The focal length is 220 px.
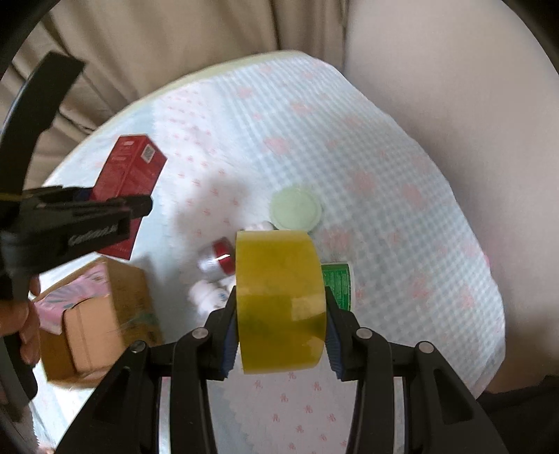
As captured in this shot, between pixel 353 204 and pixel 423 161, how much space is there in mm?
200

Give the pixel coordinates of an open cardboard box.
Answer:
[101,321]

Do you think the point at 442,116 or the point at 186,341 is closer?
the point at 186,341

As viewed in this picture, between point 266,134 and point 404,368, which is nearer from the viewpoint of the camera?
point 404,368

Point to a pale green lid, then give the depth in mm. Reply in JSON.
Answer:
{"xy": [297, 208], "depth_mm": 280}

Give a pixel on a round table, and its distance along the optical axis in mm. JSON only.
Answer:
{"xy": [195, 82], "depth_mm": 446}

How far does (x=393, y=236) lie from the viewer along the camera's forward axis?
295 millimetres

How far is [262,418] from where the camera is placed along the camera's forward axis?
22.1cm

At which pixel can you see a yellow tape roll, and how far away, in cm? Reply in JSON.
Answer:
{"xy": [279, 300], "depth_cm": 9.4}

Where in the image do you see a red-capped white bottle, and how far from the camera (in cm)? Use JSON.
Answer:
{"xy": [218, 258], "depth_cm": 26.0}

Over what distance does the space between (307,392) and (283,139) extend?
0.405m

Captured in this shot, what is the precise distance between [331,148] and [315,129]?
5.5cm

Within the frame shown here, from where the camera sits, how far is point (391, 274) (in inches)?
10.94

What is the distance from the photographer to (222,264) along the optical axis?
0.854ft

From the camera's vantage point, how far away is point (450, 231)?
0.293 meters

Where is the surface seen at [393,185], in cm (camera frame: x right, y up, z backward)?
(19.0, 8.7, -32.3)

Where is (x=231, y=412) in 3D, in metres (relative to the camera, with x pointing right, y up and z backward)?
(-0.071, -0.250, -0.226)

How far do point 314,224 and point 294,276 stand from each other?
0.180 metres

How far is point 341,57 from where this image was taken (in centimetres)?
54.0

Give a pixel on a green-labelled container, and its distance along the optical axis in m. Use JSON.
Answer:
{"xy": [336, 284], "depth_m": 0.221}

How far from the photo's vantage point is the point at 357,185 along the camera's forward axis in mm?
325

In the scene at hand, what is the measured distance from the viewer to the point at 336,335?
0.079m

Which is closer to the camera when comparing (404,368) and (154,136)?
(404,368)
